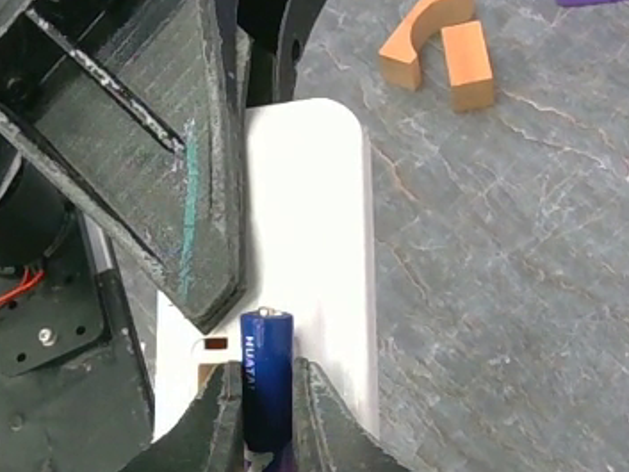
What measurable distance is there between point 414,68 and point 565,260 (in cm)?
15.7

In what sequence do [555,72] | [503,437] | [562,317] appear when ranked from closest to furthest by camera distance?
[503,437]
[562,317]
[555,72]

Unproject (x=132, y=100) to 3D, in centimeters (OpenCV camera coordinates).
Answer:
(-4.1, -3.0, 17.3)

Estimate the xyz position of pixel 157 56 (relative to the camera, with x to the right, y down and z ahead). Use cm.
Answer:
(-3.6, -4.1, 17.8)

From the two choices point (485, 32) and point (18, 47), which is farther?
point (485, 32)

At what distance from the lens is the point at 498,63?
50.3 centimetres

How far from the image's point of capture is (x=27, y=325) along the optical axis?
1.521 ft

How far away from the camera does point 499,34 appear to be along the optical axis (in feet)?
1.694

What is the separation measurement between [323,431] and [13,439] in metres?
0.380

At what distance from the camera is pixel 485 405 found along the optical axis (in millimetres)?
384

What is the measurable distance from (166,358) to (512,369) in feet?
0.869

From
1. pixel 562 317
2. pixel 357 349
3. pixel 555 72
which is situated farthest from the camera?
pixel 555 72

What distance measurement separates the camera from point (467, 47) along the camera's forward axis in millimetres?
483

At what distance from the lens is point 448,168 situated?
1.533ft

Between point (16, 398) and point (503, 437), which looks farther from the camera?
point (16, 398)

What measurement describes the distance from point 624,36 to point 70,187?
0.420 m

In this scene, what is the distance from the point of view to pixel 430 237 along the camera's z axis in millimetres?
444

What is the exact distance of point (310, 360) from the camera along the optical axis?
14.7 cm

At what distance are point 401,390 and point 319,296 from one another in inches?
9.90

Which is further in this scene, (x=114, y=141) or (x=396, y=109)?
(x=396, y=109)

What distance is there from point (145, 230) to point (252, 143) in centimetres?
3.1

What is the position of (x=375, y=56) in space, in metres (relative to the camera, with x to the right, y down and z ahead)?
(0.040, -0.121, 0.532)

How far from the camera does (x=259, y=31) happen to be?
0.206 m
